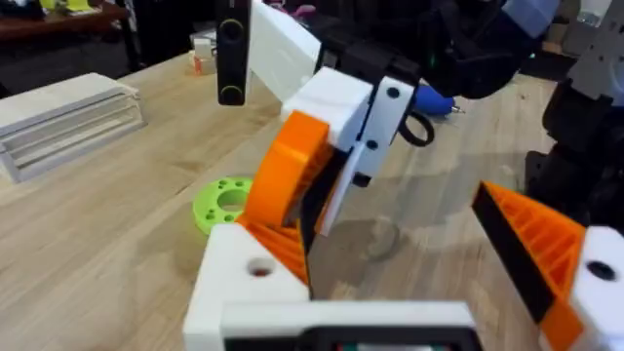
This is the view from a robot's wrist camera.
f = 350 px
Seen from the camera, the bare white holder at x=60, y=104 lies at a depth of 17.9 in.
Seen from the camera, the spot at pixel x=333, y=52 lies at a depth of 8.4 in.
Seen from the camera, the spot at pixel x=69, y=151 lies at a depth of 17.8 in.
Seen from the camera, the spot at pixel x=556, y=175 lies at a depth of 16.7 in.
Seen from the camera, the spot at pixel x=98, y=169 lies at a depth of 17.5 in.
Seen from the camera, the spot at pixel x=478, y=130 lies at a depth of 23.8 in.
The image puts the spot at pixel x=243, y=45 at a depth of 11.6 in.
